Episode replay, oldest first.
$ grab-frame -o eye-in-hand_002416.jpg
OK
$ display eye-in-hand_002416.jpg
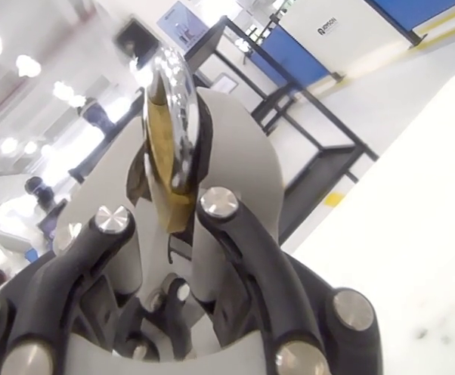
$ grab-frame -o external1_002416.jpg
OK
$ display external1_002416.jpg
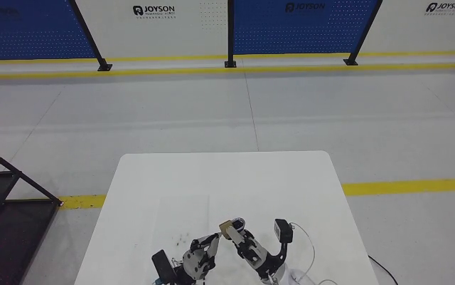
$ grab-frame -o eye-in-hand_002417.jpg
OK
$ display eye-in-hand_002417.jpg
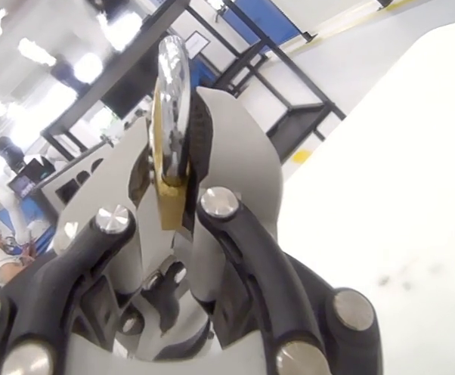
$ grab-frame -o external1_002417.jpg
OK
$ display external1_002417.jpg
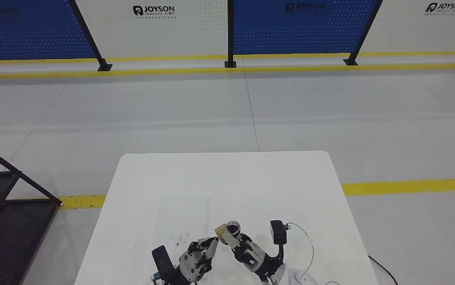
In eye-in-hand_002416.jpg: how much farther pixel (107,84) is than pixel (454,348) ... 4.6 meters
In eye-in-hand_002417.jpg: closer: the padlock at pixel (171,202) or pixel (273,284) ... Pixel (273,284)
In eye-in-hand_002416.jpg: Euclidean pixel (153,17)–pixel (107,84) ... 2.8 meters
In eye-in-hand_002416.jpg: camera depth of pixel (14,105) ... 4.1 meters
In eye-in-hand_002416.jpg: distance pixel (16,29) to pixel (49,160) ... 2.3 meters
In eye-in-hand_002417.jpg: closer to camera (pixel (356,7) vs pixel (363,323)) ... Pixel (363,323)
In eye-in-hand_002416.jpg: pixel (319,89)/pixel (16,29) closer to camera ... Pixel (16,29)
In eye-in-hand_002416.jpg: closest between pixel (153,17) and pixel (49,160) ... Pixel (153,17)
